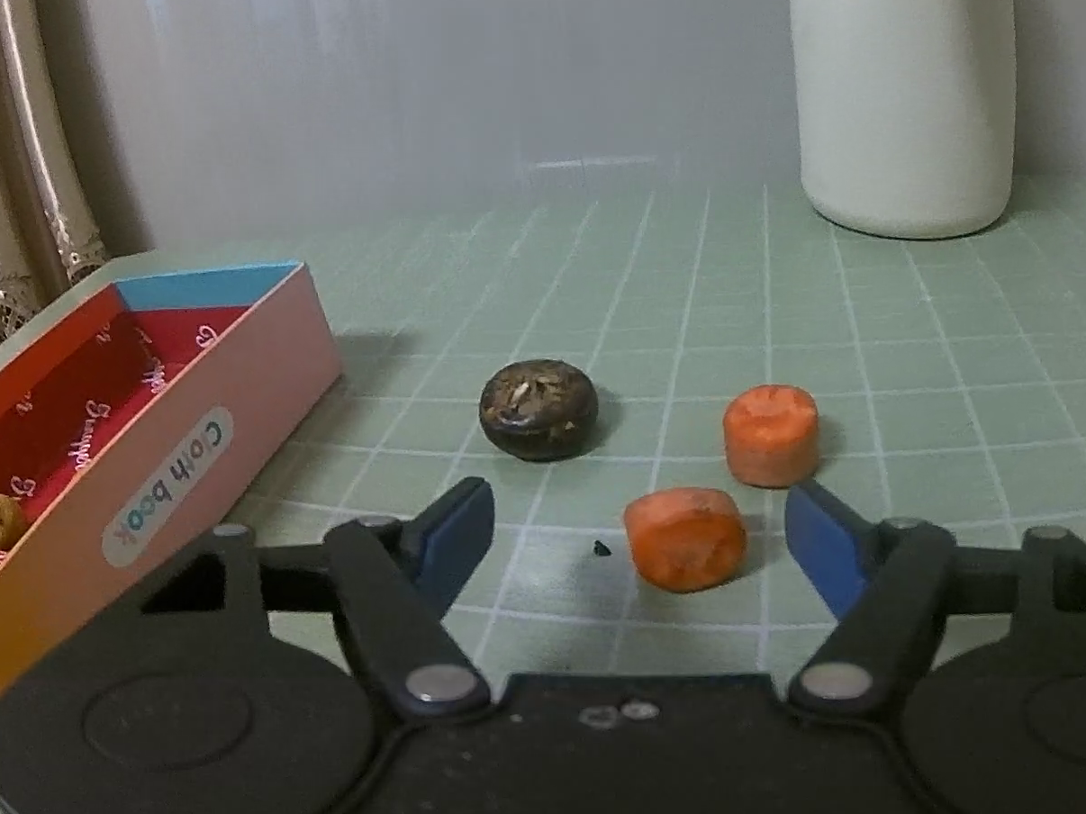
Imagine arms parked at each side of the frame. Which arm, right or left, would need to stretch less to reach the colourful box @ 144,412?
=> Left.
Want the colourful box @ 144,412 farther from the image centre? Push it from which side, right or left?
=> Right.
